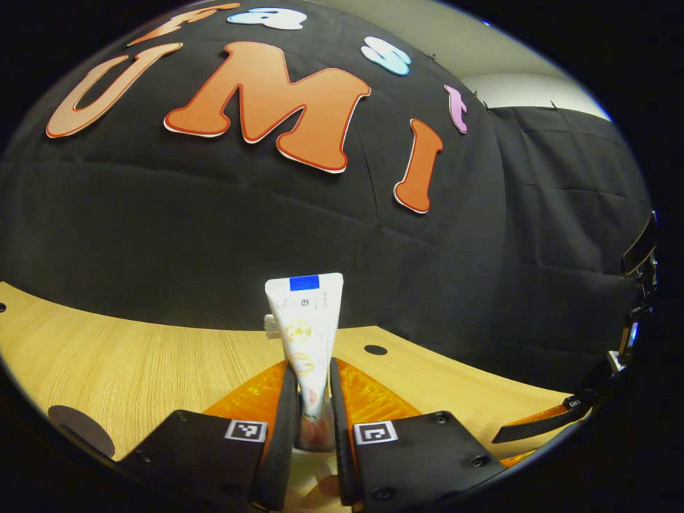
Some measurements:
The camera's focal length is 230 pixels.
1. Tell me the distance between the camera and the spot at pixel 359,111. (in mm) No need to be exact.
around 464 millimeters
2. Guess how far the spot at pixel 138,196 is from the lens. (in mm) No need to be exact.
around 263 millimeters
3. The spot at pixel 377,107 or the spot at pixel 461,392: which one is nearer the camera?
the spot at pixel 461,392
4. Tell me how far into the scene the spot at pixel 249,261 sits, measured from the camera. (in mm) No need to be exact.
around 425 millimeters
5. For the log: distance between the spot at pixel 249,261 and the spot at pixel 428,265 (mm)? No need to be exact.
around 612 millimeters
6. Any idea how far the spot at pixel 138,196 is from the spot at pixel 461,392 (mm)? No need to be exact.
around 717 millimeters
